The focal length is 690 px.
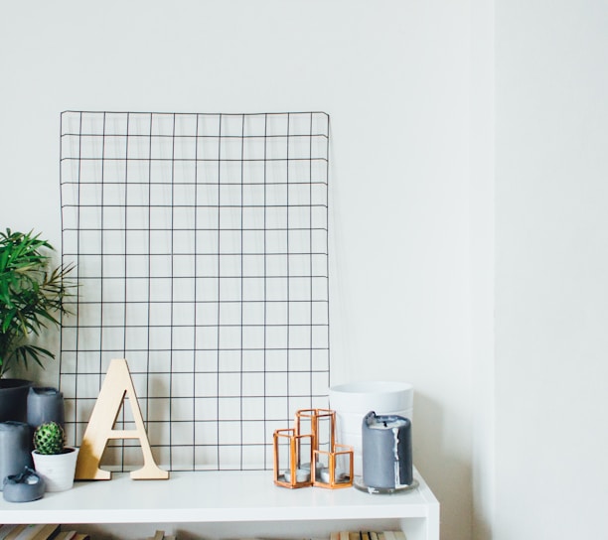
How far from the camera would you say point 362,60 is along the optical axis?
176 cm

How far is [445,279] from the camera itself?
175 centimetres

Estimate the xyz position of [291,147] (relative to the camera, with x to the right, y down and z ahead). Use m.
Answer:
(-0.03, -0.31, 1.75)

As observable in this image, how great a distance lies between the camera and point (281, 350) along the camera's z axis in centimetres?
173

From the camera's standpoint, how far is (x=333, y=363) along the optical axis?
1.74 metres

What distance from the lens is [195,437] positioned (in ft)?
5.64

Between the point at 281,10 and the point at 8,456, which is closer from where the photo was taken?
the point at 8,456

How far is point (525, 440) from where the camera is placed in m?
1.55

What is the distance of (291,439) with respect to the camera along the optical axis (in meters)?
1.52

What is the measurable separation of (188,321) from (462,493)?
2.68 feet

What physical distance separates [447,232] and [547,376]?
1.41 ft

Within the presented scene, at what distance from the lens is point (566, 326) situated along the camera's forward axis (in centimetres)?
156

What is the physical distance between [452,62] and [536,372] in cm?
80

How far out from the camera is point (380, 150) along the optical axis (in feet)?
5.75

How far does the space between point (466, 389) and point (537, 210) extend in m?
0.48

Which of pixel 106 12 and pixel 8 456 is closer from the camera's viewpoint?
pixel 8 456

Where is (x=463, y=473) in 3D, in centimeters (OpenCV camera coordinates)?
(40, 51, 173)

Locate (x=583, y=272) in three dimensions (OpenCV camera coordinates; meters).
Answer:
(0.64, 0.01, 1.57)

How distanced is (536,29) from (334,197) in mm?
609

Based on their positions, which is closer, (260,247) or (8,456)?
(8,456)

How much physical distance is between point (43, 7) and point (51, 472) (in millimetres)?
1142
